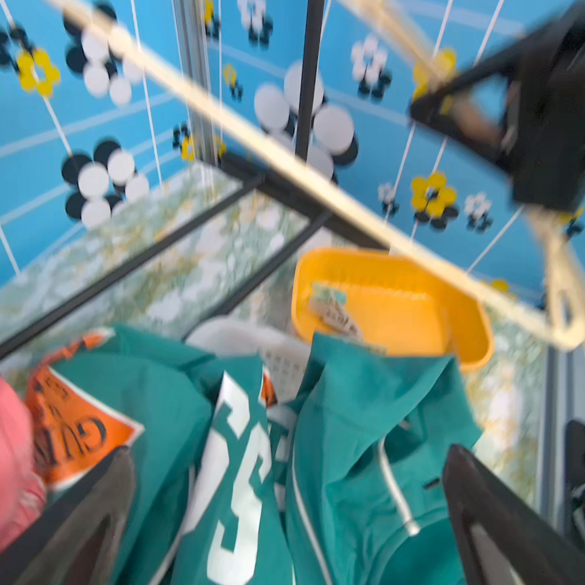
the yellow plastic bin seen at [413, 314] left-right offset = Right 7.6 in.
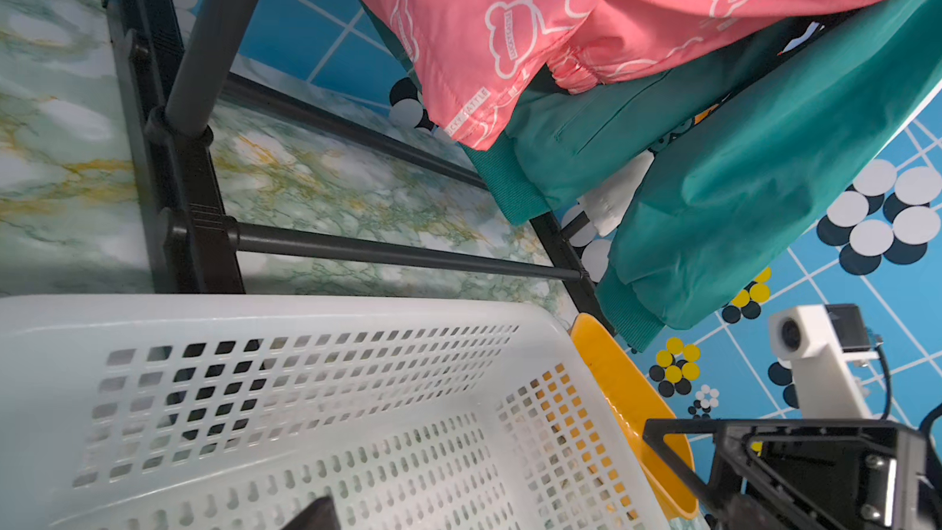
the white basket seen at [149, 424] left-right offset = Left 6.3 in.
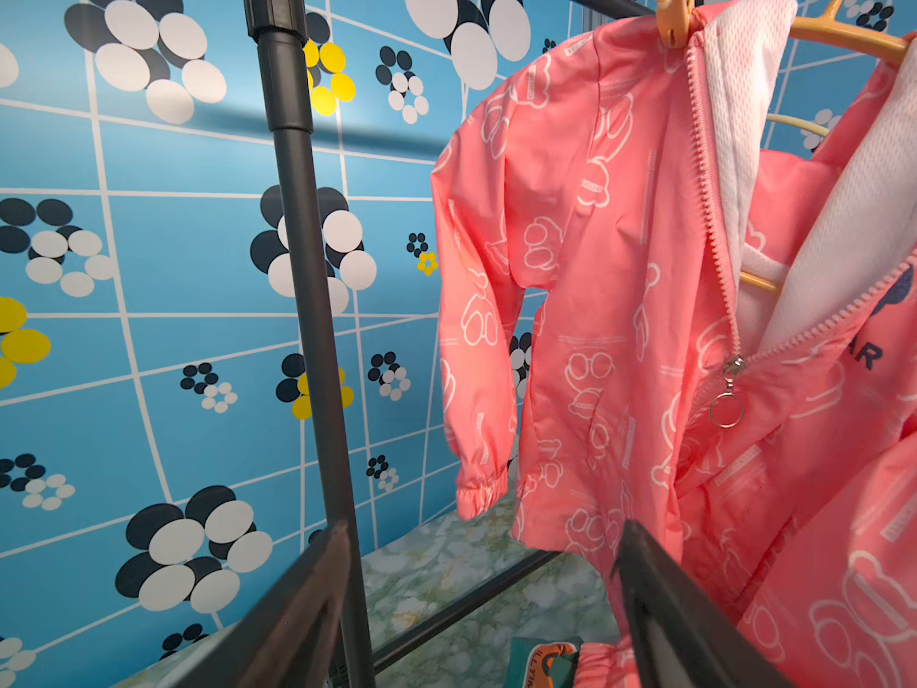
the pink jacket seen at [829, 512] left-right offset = Right 7.2 in.
